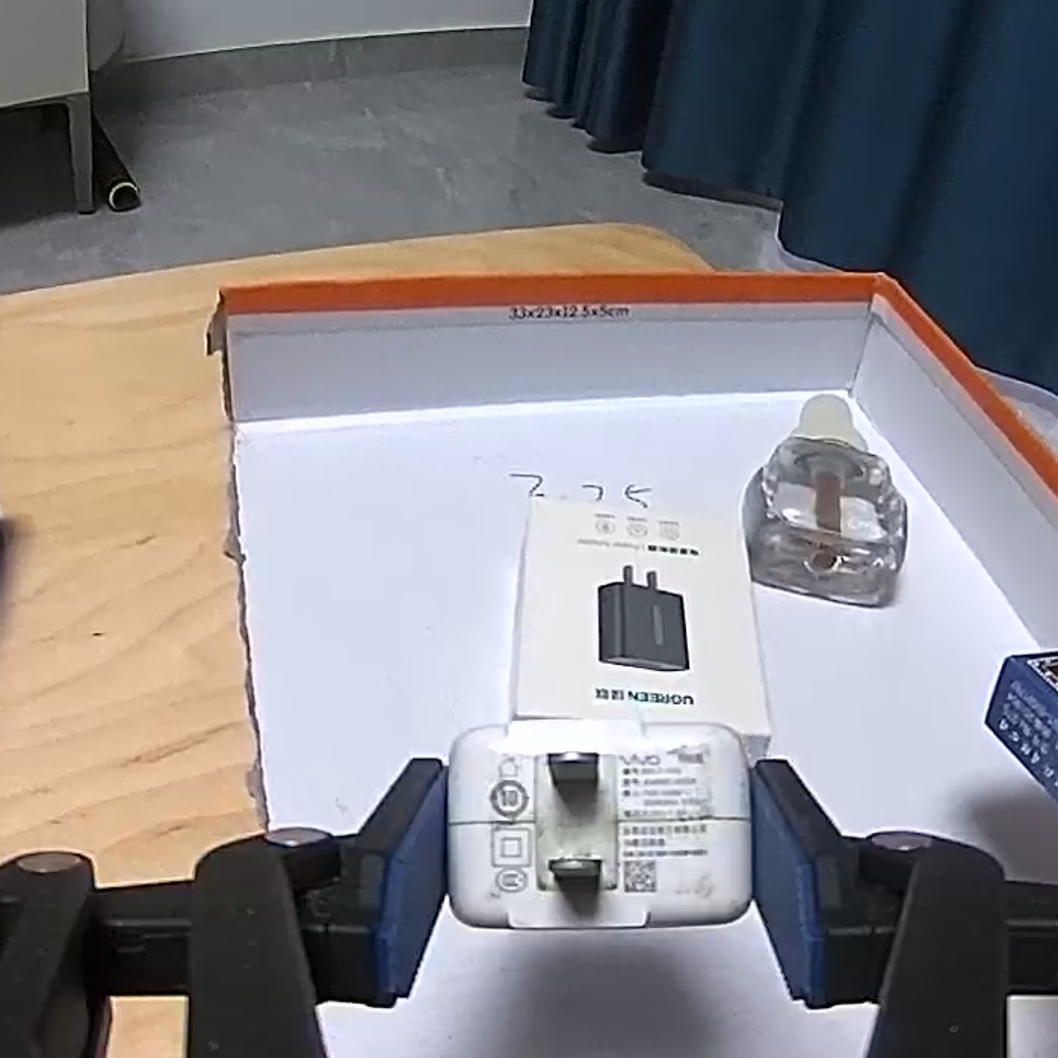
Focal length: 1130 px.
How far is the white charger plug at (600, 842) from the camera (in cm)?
14.2
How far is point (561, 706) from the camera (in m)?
0.240
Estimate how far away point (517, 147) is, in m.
1.542
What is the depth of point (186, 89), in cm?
155.7
